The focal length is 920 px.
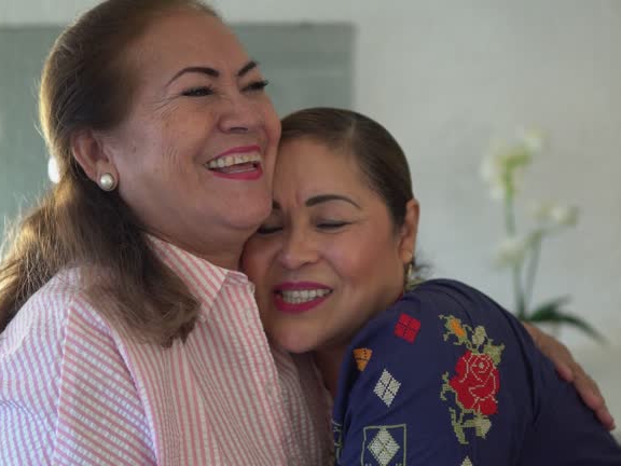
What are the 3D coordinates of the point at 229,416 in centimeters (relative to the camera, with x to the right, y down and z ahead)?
(-10, 22, 109)

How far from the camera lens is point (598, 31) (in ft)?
7.41

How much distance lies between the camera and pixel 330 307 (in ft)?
3.92

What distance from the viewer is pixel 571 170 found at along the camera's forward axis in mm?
2299

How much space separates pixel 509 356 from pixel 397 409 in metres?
0.18

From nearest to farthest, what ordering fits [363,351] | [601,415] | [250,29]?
[363,351], [601,415], [250,29]

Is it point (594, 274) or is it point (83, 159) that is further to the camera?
point (594, 274)

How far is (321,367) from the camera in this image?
1320 mm

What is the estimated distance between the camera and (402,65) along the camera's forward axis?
7.20 feet

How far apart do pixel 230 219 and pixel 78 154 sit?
20 centimetres

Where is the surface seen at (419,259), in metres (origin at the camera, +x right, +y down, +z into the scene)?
(0.25, 0.06, 2.12)

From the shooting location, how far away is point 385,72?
7.20ft

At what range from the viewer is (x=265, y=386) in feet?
3.68

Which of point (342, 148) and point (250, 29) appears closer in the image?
point (342, 148)

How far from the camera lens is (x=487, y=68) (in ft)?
7.33

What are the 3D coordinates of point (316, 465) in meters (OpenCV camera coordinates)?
(0.01, 0.31, 1.22)

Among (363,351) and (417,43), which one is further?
(417,43)

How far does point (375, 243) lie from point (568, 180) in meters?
1.23

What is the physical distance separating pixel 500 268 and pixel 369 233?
1.13m

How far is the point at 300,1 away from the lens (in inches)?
84.7

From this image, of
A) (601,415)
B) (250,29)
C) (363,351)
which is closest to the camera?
(363,351)

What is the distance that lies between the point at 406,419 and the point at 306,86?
129 cm

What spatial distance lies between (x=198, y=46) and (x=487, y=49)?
4.11 ft
